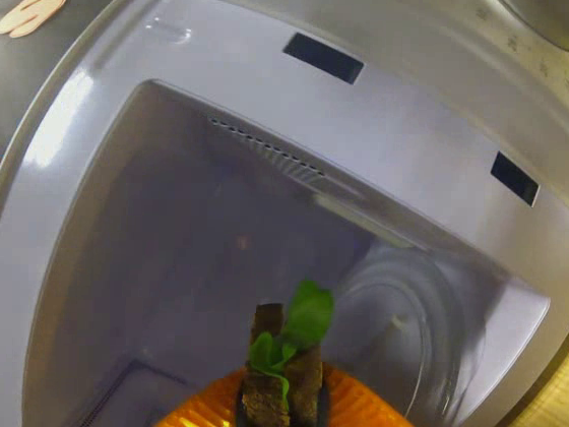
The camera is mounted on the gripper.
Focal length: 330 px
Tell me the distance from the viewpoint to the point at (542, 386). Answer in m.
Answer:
0.099 m.
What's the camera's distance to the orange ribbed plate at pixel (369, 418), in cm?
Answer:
8.4 cm.
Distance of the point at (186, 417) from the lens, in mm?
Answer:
86 mm.
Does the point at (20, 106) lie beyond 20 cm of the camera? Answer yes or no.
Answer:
Yes.
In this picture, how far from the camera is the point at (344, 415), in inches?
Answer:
3.4 in.
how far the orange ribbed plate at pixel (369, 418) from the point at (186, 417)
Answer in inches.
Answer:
2.4 in.
